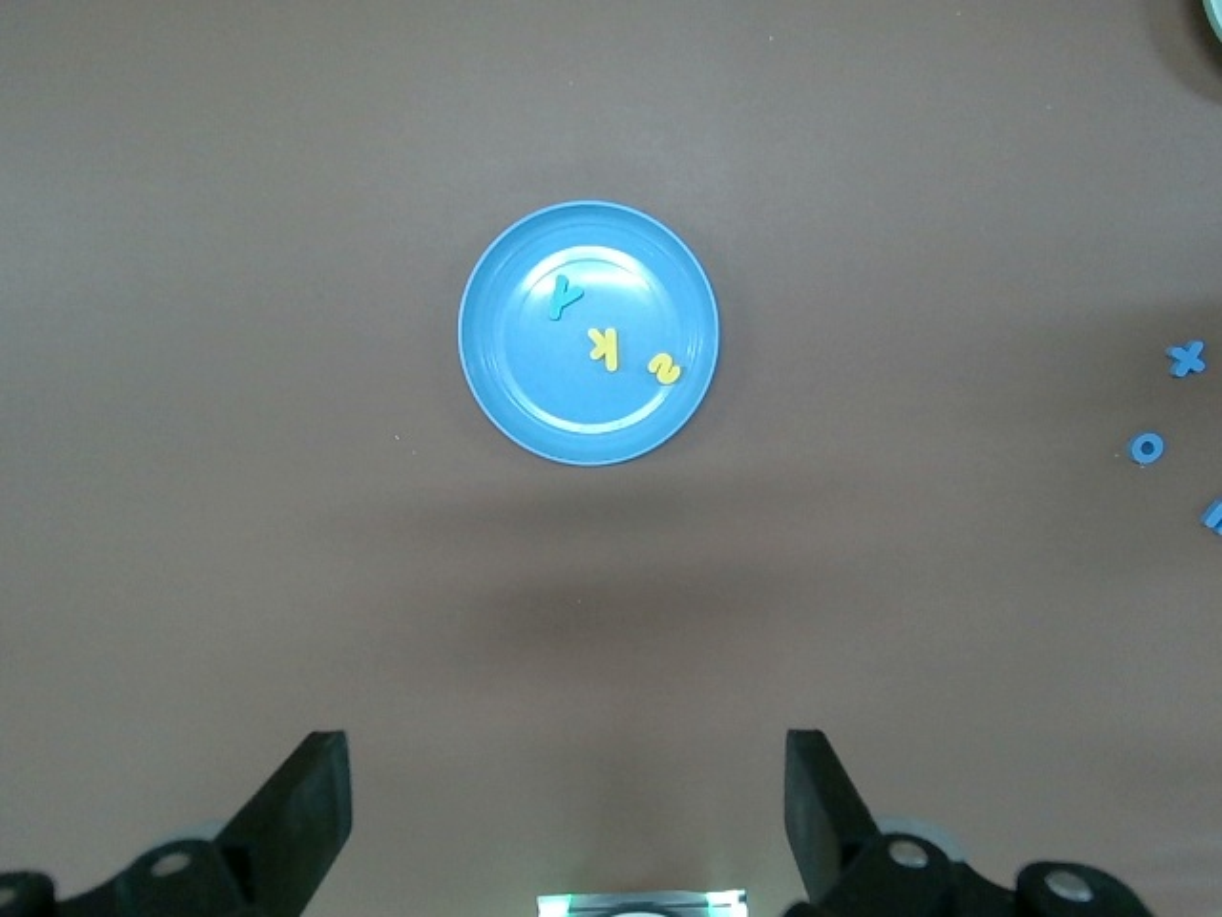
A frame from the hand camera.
How wide must the gripper open to fit around the blue plate (millimetres)?
199 millimeters.
Range to the blue plate (millimetres)?
581 millimeters.
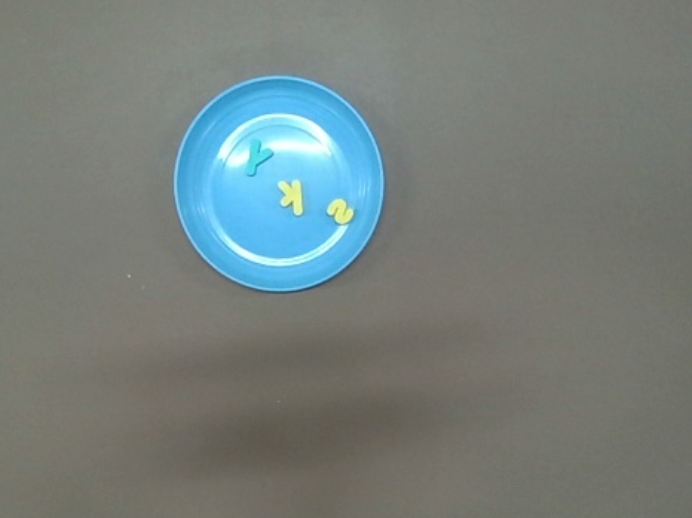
Range to the blue plate (millimetres)?
563 millimeters.
